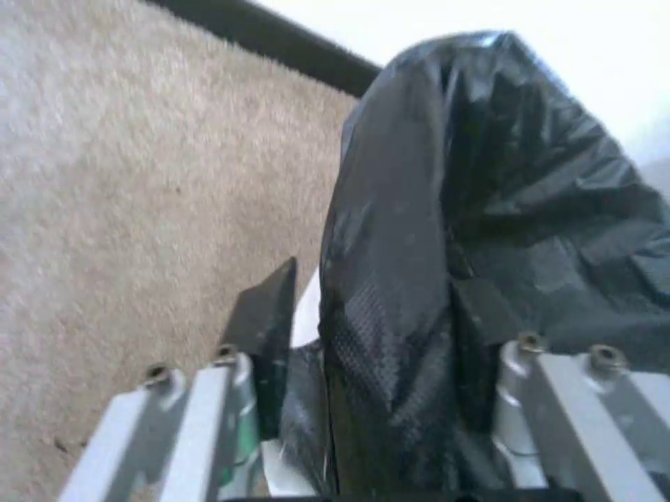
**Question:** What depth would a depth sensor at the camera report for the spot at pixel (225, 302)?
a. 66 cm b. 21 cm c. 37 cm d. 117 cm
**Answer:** c

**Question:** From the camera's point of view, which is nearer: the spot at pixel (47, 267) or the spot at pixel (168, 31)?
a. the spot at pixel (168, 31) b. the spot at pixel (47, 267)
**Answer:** b

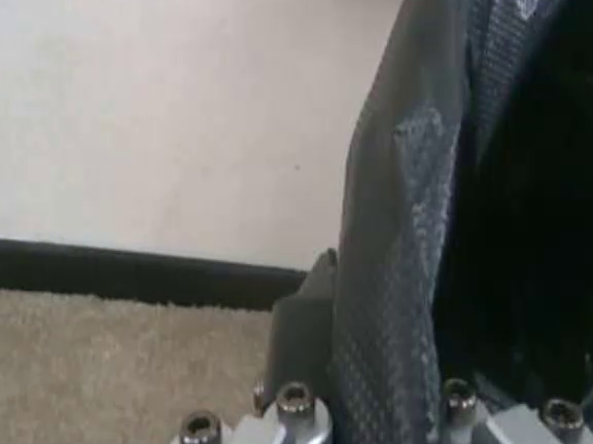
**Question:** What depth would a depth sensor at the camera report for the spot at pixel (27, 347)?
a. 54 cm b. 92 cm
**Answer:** a

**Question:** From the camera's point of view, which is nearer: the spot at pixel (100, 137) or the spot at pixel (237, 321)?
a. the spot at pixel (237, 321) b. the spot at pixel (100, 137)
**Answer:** b

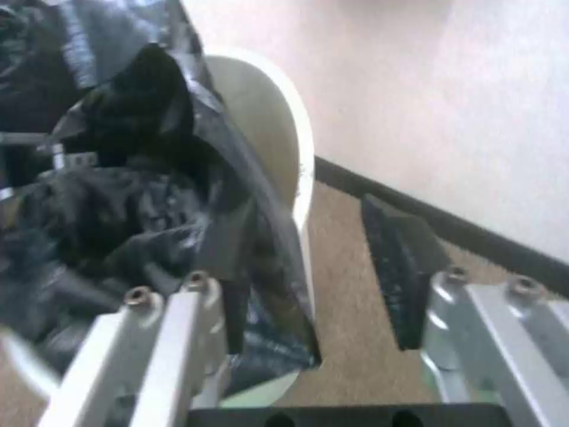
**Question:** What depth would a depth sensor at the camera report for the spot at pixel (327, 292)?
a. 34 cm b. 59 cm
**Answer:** b

